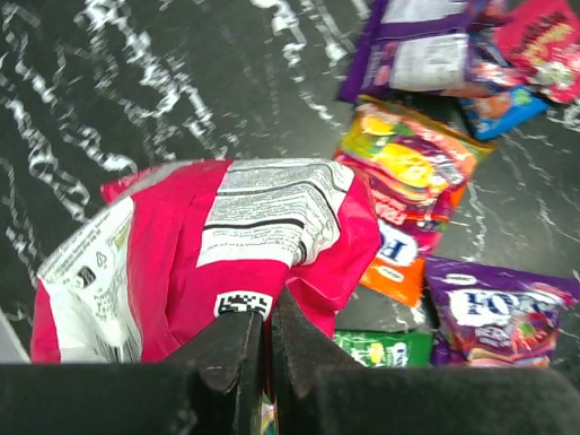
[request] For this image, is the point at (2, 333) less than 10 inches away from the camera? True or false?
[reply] False.
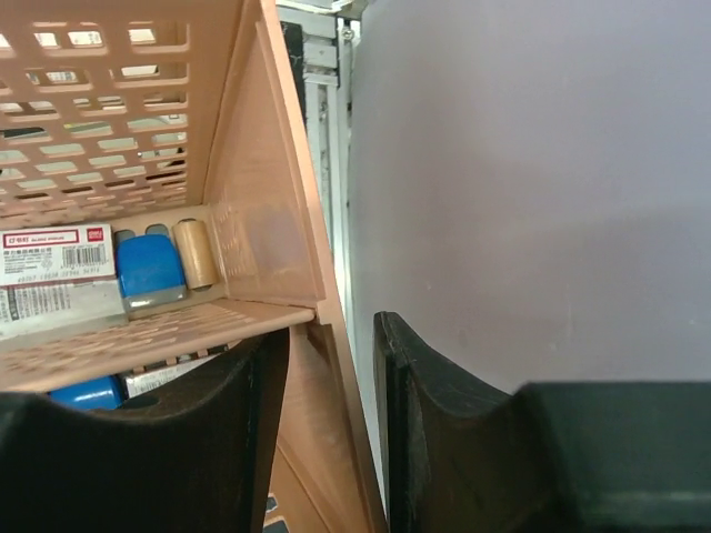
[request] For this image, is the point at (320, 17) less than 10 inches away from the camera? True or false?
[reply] False.
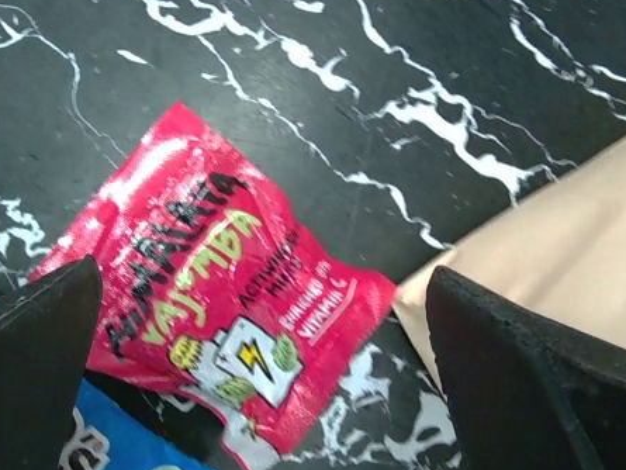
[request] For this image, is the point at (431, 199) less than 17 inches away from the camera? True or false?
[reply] True.
